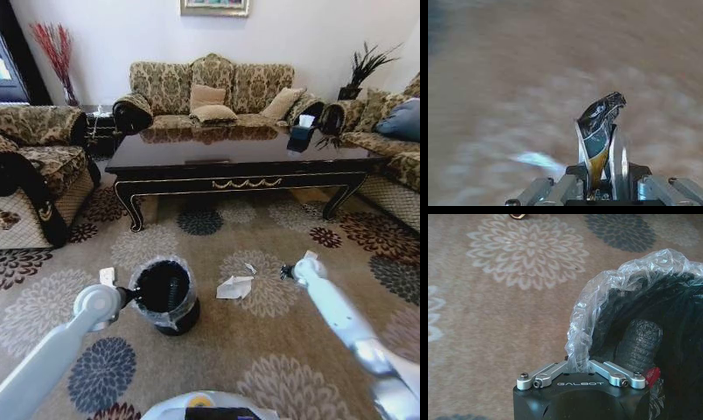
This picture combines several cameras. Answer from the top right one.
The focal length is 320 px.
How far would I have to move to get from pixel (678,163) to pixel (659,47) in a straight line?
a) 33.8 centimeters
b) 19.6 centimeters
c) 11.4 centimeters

b

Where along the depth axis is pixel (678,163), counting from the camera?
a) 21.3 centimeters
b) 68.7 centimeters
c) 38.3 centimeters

c

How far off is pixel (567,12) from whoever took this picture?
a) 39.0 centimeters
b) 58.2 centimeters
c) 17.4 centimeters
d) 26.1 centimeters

b

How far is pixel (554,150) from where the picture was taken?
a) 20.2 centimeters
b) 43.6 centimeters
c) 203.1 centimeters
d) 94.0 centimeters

b

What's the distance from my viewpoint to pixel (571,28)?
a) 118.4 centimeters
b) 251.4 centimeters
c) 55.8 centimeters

c

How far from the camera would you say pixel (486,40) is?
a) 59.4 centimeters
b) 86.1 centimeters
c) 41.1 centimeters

a

